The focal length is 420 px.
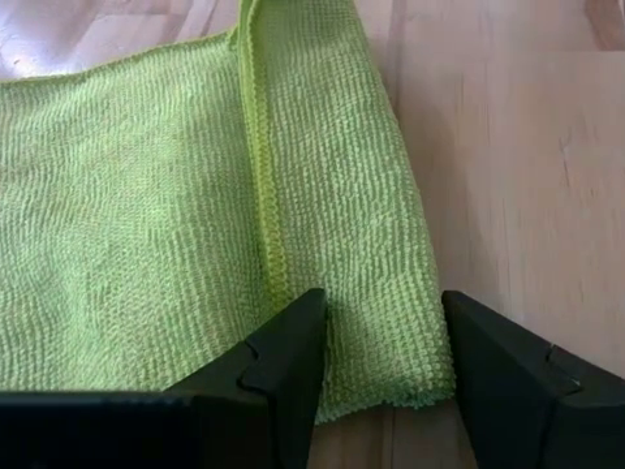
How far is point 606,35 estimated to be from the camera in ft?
0.464

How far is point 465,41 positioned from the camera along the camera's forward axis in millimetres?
151

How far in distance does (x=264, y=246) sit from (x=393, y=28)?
104 millimetres

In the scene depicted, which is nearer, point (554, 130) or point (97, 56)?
point (554, 130)

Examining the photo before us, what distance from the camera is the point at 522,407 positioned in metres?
0.063

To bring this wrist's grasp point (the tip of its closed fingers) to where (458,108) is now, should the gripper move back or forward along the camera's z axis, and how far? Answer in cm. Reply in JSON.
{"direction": "forward", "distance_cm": 2.9}

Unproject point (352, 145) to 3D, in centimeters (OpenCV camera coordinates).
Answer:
(1.1, -2.4, 11.2)

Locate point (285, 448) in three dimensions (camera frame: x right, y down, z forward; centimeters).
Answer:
(-0.4, 3.4, 6.7)

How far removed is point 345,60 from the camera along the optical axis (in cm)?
12.5

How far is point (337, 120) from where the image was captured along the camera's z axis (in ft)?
0.384

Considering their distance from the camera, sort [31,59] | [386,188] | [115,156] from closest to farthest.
[386,188], [115,156], [31,59]

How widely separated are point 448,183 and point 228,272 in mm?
69

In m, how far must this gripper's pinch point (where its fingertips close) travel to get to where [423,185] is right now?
0.041

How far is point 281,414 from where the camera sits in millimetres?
64

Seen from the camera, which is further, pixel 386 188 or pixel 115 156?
pixel 115 156

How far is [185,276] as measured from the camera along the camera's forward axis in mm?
110

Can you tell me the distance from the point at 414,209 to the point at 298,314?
0.038 m

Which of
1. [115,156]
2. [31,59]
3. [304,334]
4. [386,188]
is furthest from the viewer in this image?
[31,59]

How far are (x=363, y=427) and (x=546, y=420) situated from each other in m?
0.049

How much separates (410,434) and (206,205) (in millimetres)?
78

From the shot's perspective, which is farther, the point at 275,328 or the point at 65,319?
the point at 65,319

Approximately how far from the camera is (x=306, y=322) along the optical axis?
0.278 feet

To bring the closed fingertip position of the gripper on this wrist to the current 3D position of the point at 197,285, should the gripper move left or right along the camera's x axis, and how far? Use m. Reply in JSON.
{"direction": "left", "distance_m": 0.049}

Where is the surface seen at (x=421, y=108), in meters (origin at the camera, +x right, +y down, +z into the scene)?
(0.037, -0.043, 0.140)

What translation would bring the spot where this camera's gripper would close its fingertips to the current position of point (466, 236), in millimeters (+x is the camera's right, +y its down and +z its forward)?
(23, -19, 8)

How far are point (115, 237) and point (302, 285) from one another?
5.9 centimetres

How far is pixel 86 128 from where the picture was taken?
5.96 inches
